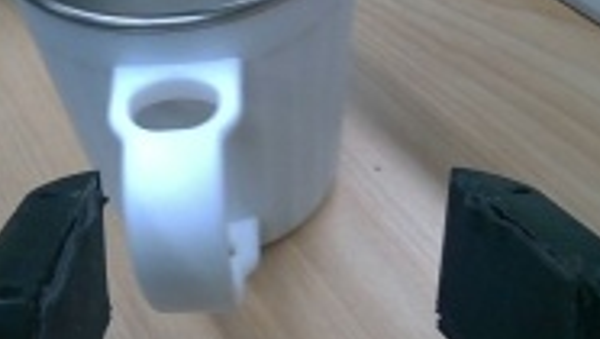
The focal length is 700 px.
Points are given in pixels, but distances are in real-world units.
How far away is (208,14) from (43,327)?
0.083 meters

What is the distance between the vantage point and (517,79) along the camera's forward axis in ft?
0.860

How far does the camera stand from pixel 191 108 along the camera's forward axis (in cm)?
14.9

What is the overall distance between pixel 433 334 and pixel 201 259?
3.66 inches

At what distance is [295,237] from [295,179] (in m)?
0.032

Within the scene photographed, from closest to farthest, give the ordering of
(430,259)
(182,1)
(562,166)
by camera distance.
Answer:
(182,1)
(430,259)
(562,166)

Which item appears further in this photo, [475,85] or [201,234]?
[475,85]

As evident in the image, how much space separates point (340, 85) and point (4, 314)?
13.2cm

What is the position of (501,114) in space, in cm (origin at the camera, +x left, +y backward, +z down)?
(-6.9, -25.2, -1.9)

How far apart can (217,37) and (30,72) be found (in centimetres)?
15.7

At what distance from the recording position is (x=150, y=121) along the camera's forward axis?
14.7 cm

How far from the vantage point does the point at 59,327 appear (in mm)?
73

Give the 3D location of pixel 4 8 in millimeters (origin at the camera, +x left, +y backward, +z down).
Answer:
(128, -291, -70)

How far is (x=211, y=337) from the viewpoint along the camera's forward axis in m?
0.202

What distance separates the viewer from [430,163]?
0.240 m

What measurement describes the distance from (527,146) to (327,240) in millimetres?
76

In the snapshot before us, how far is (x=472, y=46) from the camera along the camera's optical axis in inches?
10.71

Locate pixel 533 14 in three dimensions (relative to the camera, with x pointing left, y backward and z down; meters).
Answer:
(-0.089, -0.282, -0.060)

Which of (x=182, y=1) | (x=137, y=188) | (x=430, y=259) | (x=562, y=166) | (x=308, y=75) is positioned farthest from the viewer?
(x=562, y=166)

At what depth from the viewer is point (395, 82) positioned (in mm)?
262

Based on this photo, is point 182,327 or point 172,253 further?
point 182,327

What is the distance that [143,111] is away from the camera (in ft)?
0.474

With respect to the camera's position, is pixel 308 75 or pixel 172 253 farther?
pixel 308 75
